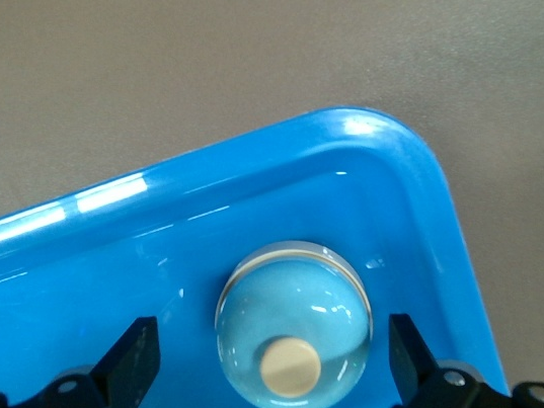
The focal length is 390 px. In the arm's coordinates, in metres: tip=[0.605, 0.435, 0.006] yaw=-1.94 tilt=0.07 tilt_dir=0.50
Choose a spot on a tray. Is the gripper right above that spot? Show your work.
Tray: at (149, 241)
Spot straight below the gripper: (273, 322)
Gap right in the image ≈ -0.053 m
Gap up in the image ≈ 0.033 m
Image right, in the arm's axes = (cos(yaw), sin(yaw)) = (cos(-1.94), sin(-1.94)) = (-0.361, -0.933)
Image up, in the arm's axes = (-sin(yaw), cos(yaw)) = (0.933, -0.361)
Move = gap right × image right + gap up × image up = -0.053 × (-0.361, -0.933) + 0.033 × (0.933, -0.361) = (0.050, 0.038) m
Target = tip + move = (0.605, 0.435) + (0.050, 0.038) = (0.655, 0.473) m
Distance to move = √(0.050² + 0.038²) = 0.063 m
Lined up (within 0.02 m)? 0.063 ≥ 0.02, so no
